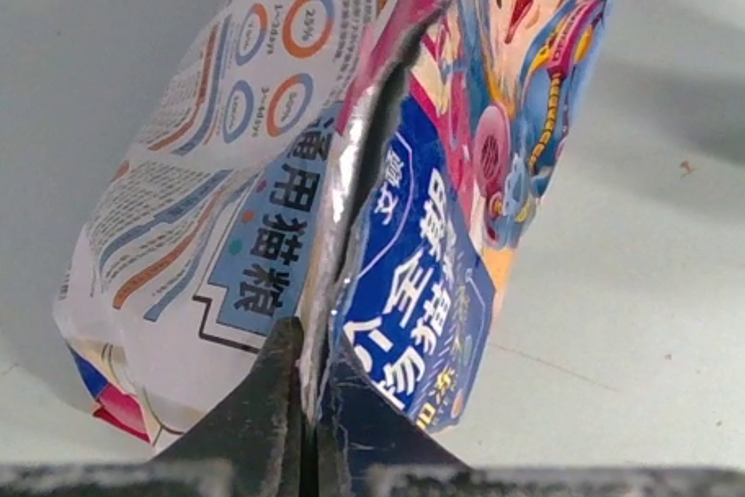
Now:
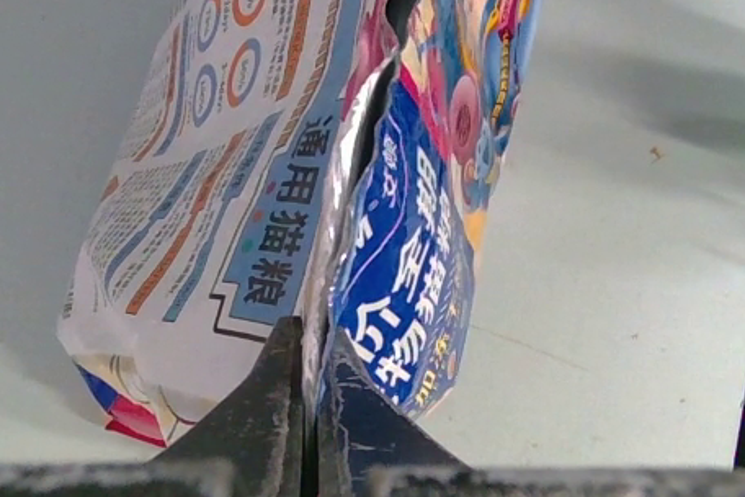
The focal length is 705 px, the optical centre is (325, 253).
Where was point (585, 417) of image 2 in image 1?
[619, 441]
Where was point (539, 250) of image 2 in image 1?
[569, 268]
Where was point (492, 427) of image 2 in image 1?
[523, 452]
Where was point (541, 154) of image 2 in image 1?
[569, 169]
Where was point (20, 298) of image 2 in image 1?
[36, 320]
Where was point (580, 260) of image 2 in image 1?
[611, 278]
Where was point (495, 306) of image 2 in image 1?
[524, 326]
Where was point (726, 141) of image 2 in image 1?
out of view
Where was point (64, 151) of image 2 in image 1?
[80, 169]
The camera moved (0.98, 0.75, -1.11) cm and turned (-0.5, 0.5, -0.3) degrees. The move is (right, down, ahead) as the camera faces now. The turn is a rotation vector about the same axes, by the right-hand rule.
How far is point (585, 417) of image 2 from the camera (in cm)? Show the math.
Match in image 1: (619, 441)
Lens distortion: small
With the camera's turn undone = (619, 441) rotated by (0.5, -0.5, 0.3) degrees = (610, 435)
Parallax in x = 610 - 585 = 25 px
Pixels from centre = 610 - 325 = 285 px
Depth = (focal length * move right - pixels from centre * move ahead) / parallax = (705 * 0.98 - 285 * (-1.11)) / 25 = (690.9 - (-316.35)) / 25 = 1007.25 / 25 = 40.3 cm
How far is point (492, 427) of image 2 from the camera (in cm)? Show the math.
Match in image 1: (523, 452)
Lens distortion: small
With the camera's turn undone = (523, 452) rotated by (0.5, -0.5, 0.3) degrees = (515, 446)
Parallax in x = 515 - 492 = 23 px
Pixels from centre = 515 - 325 = 190 px
Depth = (focal length * move right - pixels from centre * move ahead) / parallax = (705 * 0.98 - 190 * (-1.11)) / 23 = (690.9 - (-210.9)) / 23 = 901.8 / 23 = 39.2 cm
